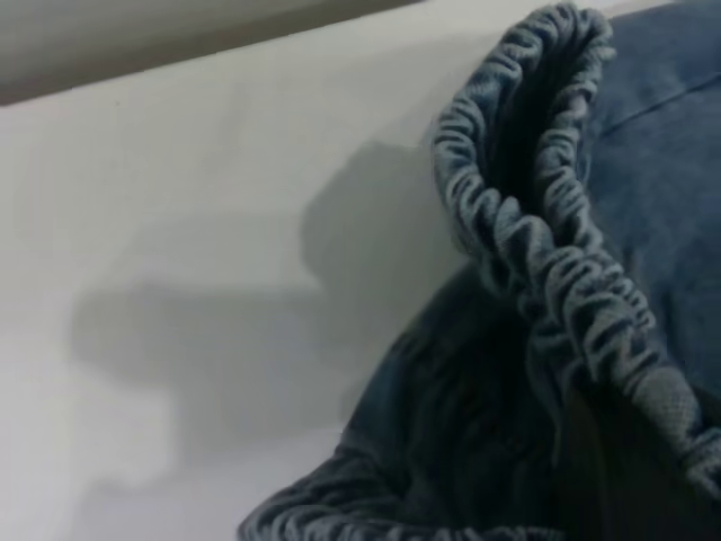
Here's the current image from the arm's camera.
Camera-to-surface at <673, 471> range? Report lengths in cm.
About 9.9cm
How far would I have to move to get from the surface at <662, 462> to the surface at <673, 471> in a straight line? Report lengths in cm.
About 0.2cm
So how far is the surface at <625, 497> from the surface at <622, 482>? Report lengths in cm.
About 0.4cm
